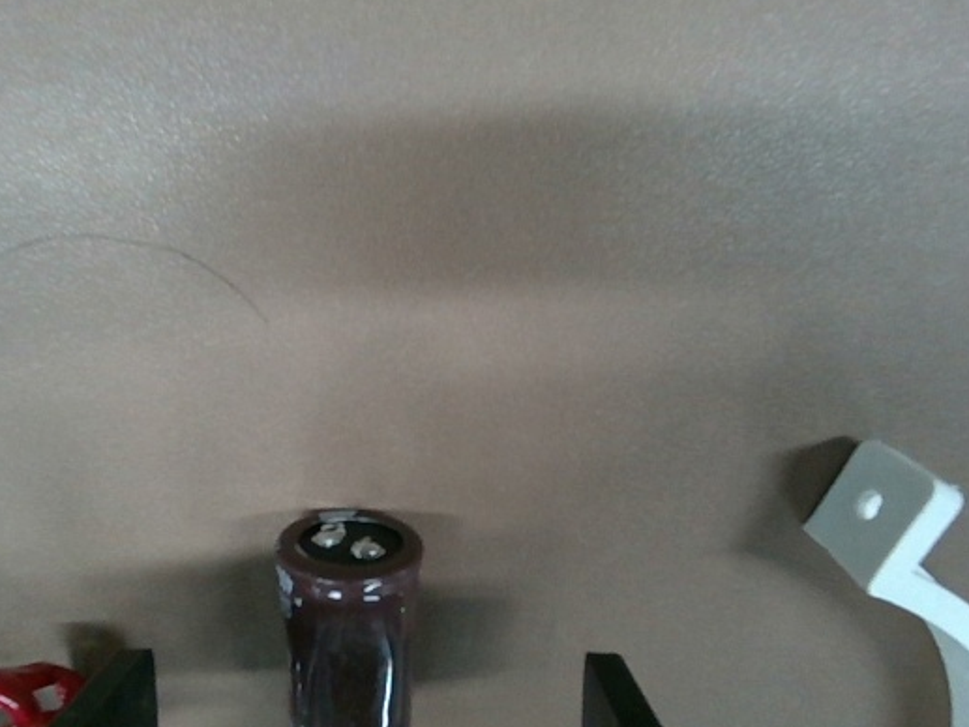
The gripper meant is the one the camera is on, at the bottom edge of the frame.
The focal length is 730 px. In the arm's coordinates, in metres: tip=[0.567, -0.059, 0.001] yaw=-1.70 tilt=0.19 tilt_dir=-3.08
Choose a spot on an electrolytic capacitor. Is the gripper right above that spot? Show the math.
Electrolytic capacitor: at (349, 673)
Where the gripper would land: (369, 692)
Error right in the image ≈ -0.002 m
Error up in the image ≈ 0.017 m
Image right, in the arm's axes = (cos(yaw), sin(yaw)) = (cos(-1.70), sin(-1.70)) = (-0.129, -0.992)
Image up, in the arm's axes = (-sin(yaw), cos(yaw)) = (0.992, -0.129)
Move = error right × image right + error up × image up = -0.002 × (-0.129, -0.992) + 0.017 × (0.992, -0.129) = (0.017, 0.000) m
New position = tip + move = (0.567, -0.059) + (0.017, 0.000) = (0.584, -0.059) m
Length of the move = √(0.017² + 0.000²) = 0.017 m
Lined up (within 0.02 m)? 0.017 < 0.02, so yes
